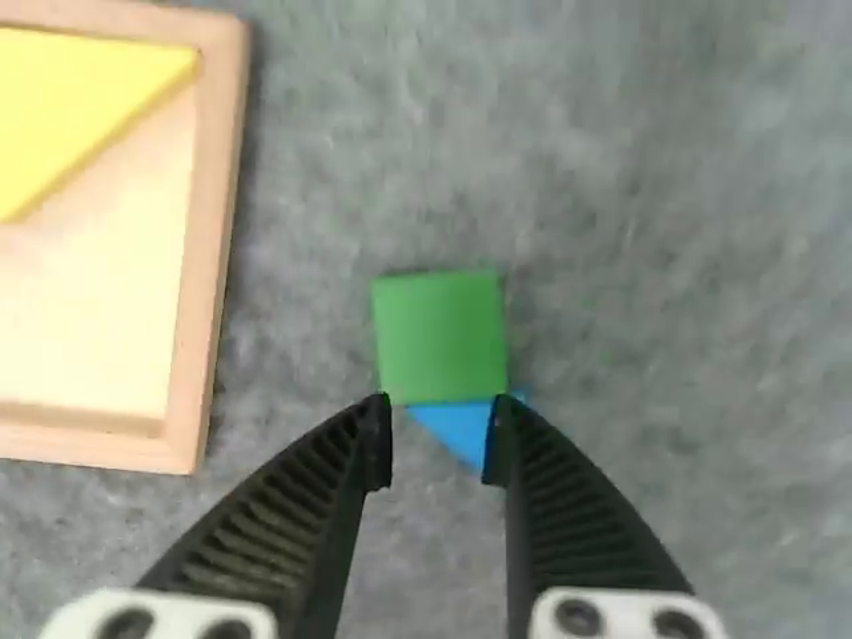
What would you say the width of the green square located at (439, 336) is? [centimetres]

3.6 cm

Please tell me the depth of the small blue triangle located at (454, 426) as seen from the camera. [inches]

The small blue triangle located at (454, 426) sits about 6.7 in away.

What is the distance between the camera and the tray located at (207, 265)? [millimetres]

It's roughly 163 mm from the lens.

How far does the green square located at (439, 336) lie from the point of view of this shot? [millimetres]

168 mm, roughly.

